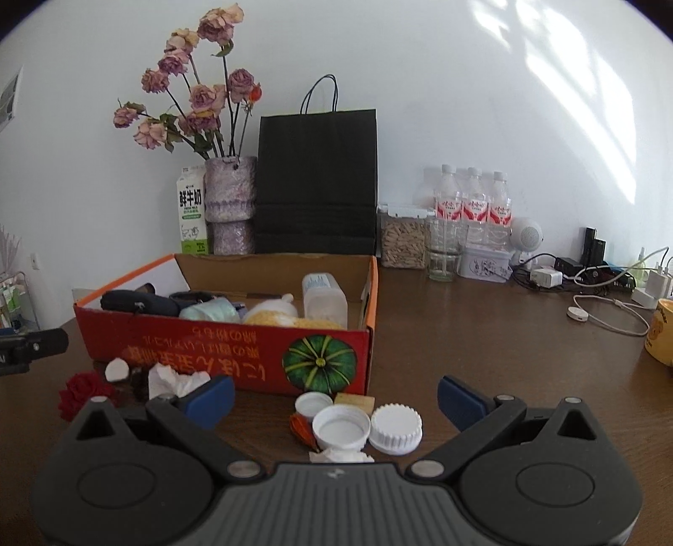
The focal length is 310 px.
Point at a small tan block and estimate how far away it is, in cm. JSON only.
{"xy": [355, 400], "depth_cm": 23.9}
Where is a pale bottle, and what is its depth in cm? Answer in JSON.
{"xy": [323, 295], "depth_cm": 30.6}
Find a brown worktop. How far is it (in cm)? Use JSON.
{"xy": [484, 337], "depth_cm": 36.1}
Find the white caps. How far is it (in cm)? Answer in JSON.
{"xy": [366, 426], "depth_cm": 20.6}
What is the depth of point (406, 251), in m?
0.616
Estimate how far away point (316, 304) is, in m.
0.305
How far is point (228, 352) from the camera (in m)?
0.245
